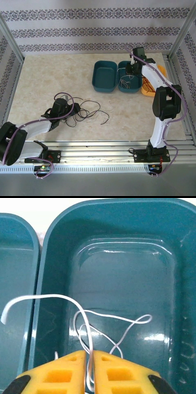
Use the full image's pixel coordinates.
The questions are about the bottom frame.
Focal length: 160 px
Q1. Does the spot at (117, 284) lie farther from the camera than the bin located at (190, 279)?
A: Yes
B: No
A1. A

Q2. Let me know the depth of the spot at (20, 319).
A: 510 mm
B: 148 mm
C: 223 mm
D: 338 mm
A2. C

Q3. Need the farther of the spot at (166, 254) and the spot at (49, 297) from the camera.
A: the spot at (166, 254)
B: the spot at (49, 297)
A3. A

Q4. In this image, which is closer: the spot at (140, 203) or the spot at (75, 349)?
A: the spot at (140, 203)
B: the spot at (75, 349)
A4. A

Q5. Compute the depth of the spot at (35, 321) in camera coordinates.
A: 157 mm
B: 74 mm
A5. A

